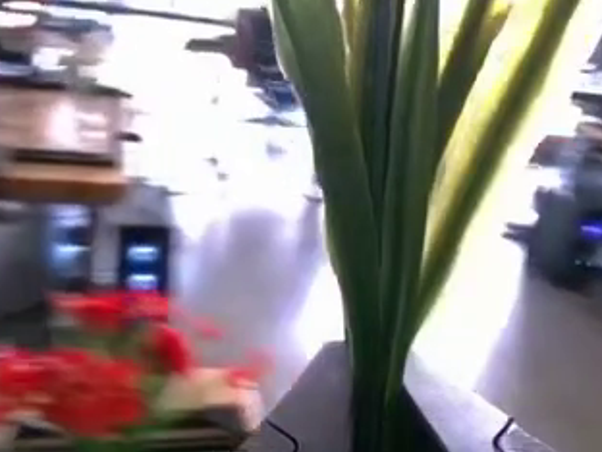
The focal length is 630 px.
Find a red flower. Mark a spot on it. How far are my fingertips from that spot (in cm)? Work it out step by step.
Where the fingertips would meet: pixel (379, 376), depth ≈ 10.9 cm
Red flower: pixel (170, 348), depth ≈ 56.8 cm
Ahead = object depth - fingertip depth = 56.8 - 10.9 = 45.9 cm
Right of the fingertips ≈ -14.4 cm
Down from the fingertips ≈ 5.4 cm
Total distance = √(ahead² + right² + down²) = √(45.9² + (-14.4)² + 5.4²) = 48.4 cm
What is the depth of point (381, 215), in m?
0.099
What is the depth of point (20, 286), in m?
2.501
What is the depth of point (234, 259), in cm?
333.2
